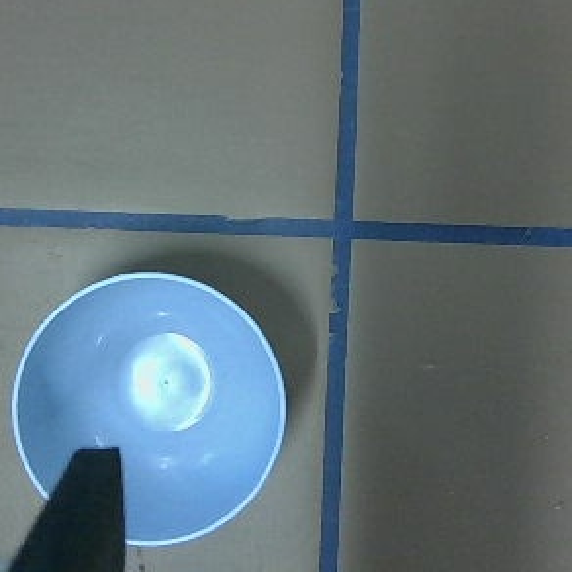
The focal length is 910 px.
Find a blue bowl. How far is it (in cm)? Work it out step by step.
Position in the image: (147, 365)
Edge pixels: (31, 339), (270, 470)
Size in the image = sqrt((270 - 31)^2 + (470 - 339)^2) = 273 px
Actual size ≈ 13.7 cm
Depth = focal length * actual size / size in the image = 910 * 13.7 / 273 = 45.7 cm
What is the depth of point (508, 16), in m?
0.50
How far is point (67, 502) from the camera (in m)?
0.13
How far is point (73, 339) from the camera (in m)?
0.48
